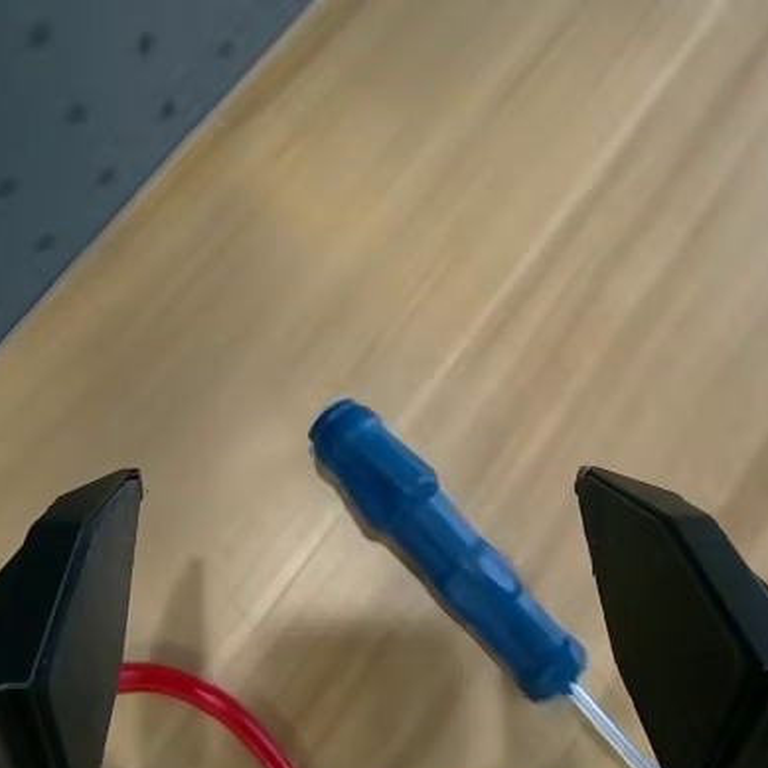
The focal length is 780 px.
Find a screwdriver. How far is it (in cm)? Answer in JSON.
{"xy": [389, 484], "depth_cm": 18.6}
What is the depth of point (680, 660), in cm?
9.6
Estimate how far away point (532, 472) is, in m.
0.20
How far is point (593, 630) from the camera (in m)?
0.19
